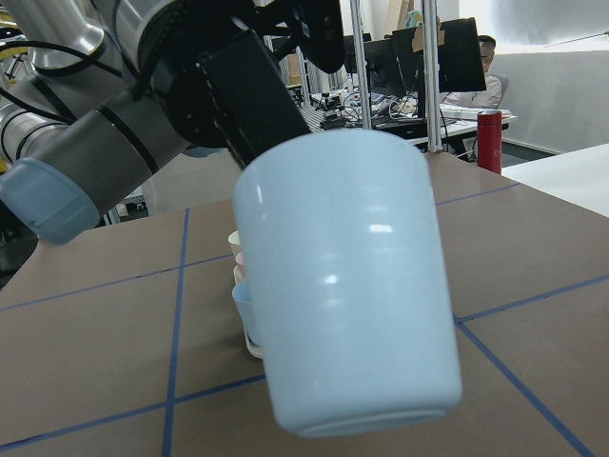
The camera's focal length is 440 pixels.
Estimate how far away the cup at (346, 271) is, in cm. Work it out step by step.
Real span ≈ 10.9 cm
Edge pixels: (320, 133), (376, 430)
Span in pixels = √((376 - 320)² + (430 - 133)²) = 302 px
Depth = focal length × real span / span in pixels = 440 × 10.9 / 302 = 15.9 cm
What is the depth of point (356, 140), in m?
0.169
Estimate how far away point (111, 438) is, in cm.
52.2
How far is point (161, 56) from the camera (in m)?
0.295
